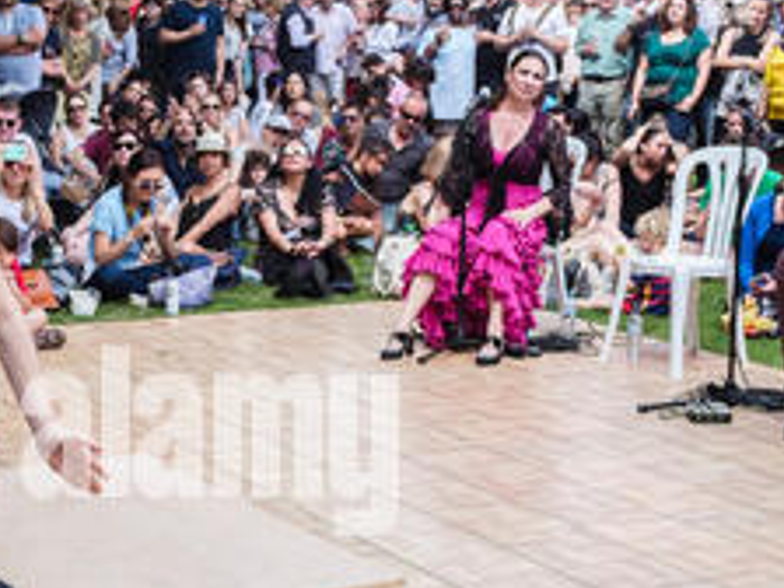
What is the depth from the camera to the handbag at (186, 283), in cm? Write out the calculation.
Edges: (148, 292), (215, 280)
Physical size parallel to the image plane ≈ 39.0 cm
Size in pixels = sqrt((215 - 148)^2 + (292 - 280)^2) = 68 px
Focal length ≈ 1690 px
Depth = focal length * physical size / size in pixels = 1690 * 39.0 / 68 = 969.3 cm
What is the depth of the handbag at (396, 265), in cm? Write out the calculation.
Edges: (406, 234), (385, 297)
Physical size parallel to the image plane ≈ 39.2 cm
Size in pixels = sqrt((406 - 385)^2 + (297 - 234)^2) = 66 px
Depth = focal length * physical size / size in pixels = 1690 * 39.2 / 66 = 1003.8 cm
